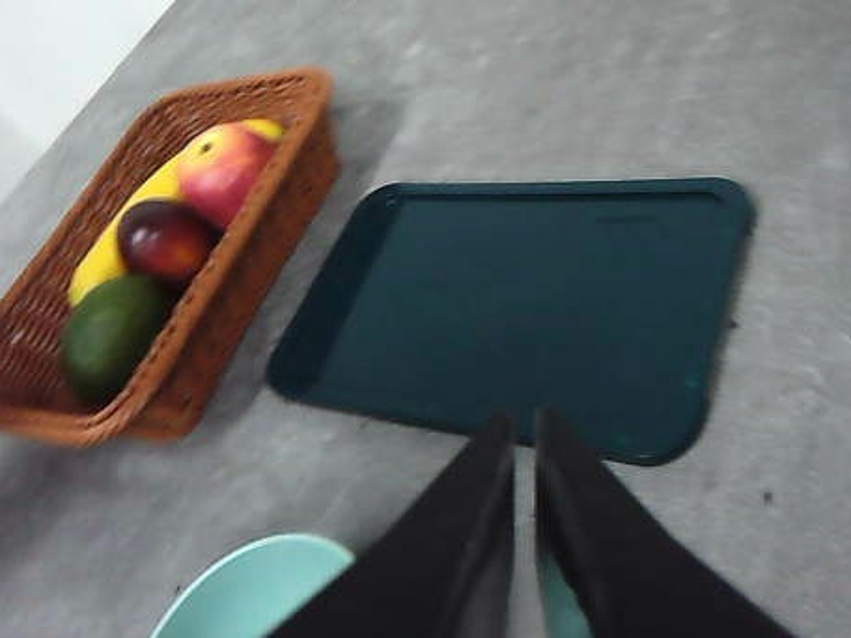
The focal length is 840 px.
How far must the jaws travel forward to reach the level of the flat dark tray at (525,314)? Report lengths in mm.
300 mm.

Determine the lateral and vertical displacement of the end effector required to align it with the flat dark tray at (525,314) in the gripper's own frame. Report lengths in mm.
2 mm to the right, 129 mm down.

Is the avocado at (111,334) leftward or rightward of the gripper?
Left.

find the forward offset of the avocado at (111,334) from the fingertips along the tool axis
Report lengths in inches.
13.2 in.

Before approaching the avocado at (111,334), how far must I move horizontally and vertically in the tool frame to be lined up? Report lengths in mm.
239 mm to the left, 160 mm down.

